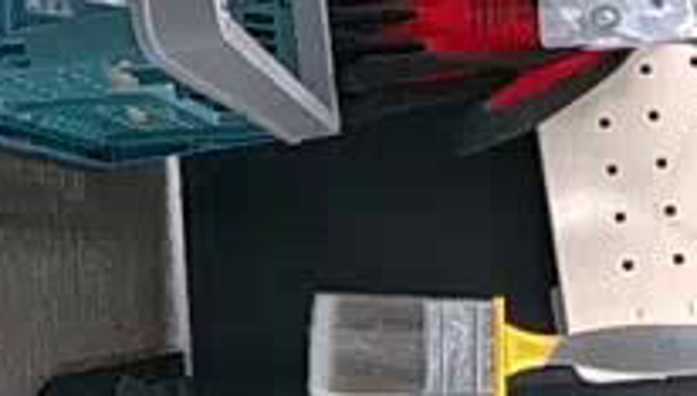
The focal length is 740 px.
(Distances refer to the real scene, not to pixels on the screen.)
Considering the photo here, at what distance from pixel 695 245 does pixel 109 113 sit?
0.338 m

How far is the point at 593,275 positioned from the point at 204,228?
26.7cm

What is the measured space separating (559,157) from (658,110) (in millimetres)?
65

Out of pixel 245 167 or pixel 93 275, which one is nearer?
pixel 93 275

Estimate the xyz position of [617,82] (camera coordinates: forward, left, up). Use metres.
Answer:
(0.449, -0.165, 0.071)

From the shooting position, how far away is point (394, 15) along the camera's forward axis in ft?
1.378

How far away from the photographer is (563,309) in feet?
1.483

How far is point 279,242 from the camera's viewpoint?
51.8 cm

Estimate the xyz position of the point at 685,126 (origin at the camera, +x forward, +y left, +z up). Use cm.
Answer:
(44.1, -20.4, 4.3)

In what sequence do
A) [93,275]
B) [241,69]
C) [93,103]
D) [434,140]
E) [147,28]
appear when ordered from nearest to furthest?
[147,28] → [241,69] → [93,103] → [93,275] → [434,140]

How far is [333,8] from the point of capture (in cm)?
42.6

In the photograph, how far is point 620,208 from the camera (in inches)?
17.53

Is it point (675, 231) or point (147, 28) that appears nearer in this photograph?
point (147, 28)

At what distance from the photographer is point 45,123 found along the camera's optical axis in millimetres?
359

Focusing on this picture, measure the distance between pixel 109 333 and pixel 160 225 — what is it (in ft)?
0.360

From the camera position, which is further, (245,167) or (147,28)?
(245,167)

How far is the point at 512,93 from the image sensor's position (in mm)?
407

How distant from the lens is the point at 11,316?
13.92 inches

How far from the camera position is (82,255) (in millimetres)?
427

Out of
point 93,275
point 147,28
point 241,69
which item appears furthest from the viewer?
point 93,275

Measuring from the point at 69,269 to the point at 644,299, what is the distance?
0.335m

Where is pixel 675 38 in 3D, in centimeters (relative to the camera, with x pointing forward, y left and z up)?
(38.1, -17.1, 8.4)

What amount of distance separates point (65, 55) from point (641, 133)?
1.122ft
